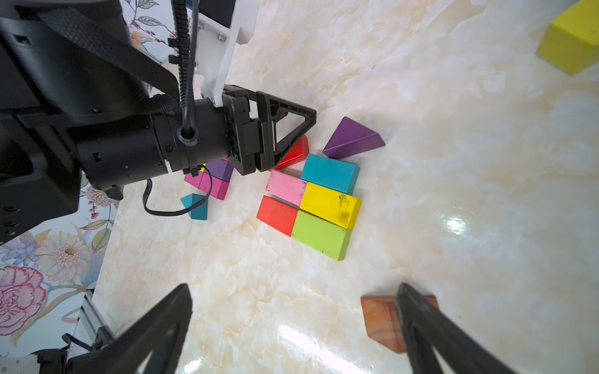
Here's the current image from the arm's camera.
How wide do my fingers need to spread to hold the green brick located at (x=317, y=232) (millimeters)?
Close to 30 mm.
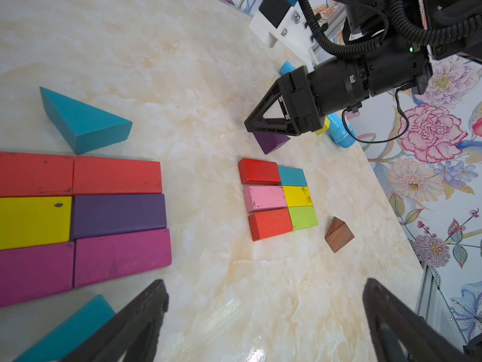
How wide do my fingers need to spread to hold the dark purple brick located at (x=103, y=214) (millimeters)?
Close to 29 mm.
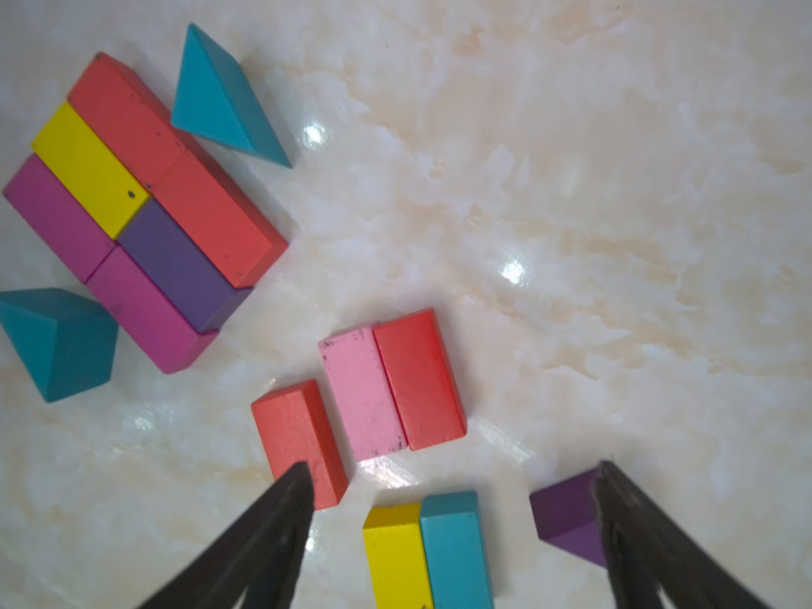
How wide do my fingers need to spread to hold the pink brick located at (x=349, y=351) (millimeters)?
Close to 28 mm.
